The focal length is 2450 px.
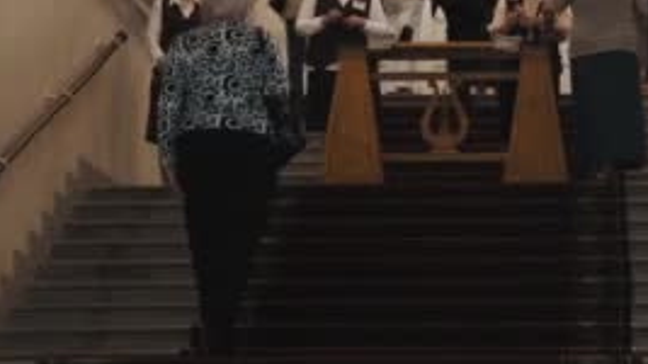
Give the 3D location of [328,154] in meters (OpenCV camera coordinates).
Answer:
(0.03, -0.15, 13.58)

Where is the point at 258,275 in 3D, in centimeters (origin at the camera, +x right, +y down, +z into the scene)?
(-30, 43, 1129)

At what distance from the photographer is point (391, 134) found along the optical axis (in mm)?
15314

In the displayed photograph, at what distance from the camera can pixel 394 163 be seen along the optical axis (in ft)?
46.8

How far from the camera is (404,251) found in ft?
37.9

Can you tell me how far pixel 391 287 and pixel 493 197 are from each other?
1.41 m

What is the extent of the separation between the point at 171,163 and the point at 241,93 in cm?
45

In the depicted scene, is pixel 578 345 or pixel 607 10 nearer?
pixel 578 345

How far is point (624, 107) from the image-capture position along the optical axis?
1254 centimetres

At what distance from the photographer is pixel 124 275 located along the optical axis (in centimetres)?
1224

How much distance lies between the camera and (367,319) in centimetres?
1070

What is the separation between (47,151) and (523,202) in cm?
255

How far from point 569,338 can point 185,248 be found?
9.05 feet

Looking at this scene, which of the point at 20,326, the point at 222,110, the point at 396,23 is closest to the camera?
the point at 222,110

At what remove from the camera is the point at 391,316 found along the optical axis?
10.7m

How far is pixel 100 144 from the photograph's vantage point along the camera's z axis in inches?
559

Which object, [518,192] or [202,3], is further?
[518,192]

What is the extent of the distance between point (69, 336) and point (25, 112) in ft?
4.96

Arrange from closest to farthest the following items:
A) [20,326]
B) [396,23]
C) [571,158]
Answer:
[20,326]
[571,158]
[396,23]

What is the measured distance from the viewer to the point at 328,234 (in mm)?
11904

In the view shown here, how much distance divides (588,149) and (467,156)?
4.20 feet

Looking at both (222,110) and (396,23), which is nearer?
(222,110)

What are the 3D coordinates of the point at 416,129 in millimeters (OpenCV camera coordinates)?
(577, -327, 15358)
